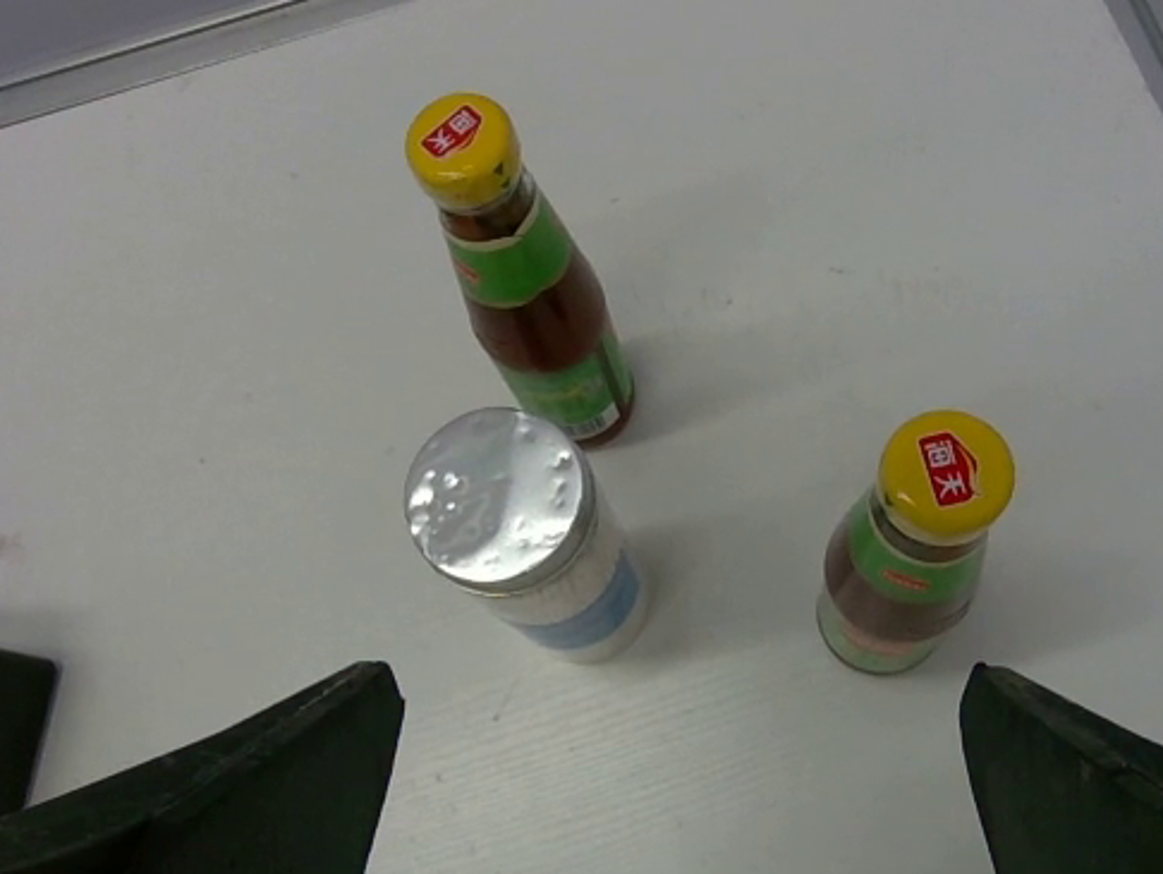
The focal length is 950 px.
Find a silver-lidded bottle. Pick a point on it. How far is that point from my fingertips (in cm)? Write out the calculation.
Where the fingertips would meet: pixel (673, 683), depth ≈ 14.9 cm
Silver-lidded bottle: pixel (508, 518), depth ≈ 28.4 cm
Ahead = object depth − fingertip depth = 28.4 − 14.9 = 13.5 cm
Right of the fingertips ≈ -5.0 cm
Down from the fingertips ≈ -3.1 cm
Straight-line distance = √(ahead² + right² + down²) = √(13.5² + (-5.0)² + (-3.1)²) = 14.7 cm
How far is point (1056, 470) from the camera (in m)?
0.419
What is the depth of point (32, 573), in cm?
45.9
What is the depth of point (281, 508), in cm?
45.4
